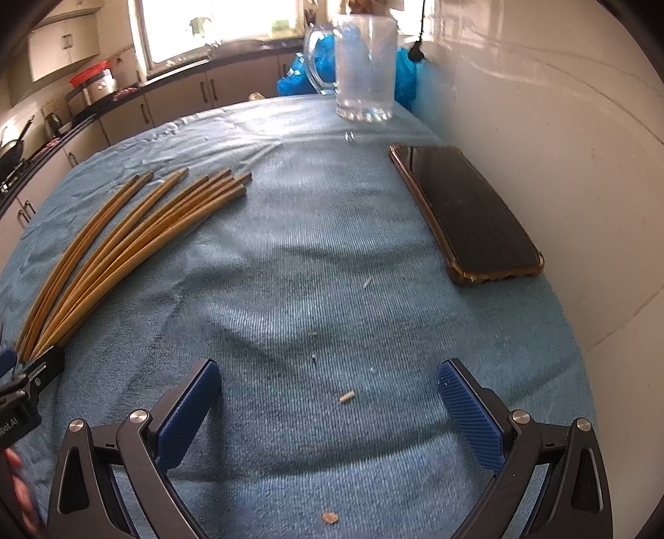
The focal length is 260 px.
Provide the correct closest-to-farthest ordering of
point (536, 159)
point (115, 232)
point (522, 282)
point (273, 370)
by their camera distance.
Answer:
point (273, 370), point (522, 282), point (115, 232), point (536, 159)

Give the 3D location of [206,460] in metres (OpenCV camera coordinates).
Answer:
(-0.055, 0.082, 0.081)

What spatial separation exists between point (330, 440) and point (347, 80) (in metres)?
0.365

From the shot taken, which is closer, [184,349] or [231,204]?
[184,349]

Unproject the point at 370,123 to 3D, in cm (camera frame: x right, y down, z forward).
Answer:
(4.9, -18.4, 29.0)

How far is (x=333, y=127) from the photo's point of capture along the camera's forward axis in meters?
0.279

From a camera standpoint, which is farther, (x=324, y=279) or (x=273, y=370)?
(x=324, y=279)

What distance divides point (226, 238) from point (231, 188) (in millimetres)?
58

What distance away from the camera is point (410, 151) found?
225 mm

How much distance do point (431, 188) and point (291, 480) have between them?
0.678ft

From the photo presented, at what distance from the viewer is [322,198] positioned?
0.188 m

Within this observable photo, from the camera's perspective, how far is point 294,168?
0.706ft

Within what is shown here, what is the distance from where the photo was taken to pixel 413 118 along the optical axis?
0.314 meters

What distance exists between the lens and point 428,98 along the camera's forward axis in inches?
17.52

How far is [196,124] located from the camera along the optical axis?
32.7cm

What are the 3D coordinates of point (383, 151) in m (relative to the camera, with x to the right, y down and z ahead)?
(0.051, -0.117, 0.238)

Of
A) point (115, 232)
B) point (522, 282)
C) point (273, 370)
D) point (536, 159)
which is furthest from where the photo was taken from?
point (536, 159)

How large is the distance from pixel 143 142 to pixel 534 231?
60.0cm

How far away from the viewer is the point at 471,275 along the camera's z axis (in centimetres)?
13.5

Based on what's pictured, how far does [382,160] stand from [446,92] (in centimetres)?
32.5

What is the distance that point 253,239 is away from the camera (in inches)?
6.34

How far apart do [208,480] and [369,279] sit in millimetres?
130

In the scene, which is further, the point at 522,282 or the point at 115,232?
the point at 115,232
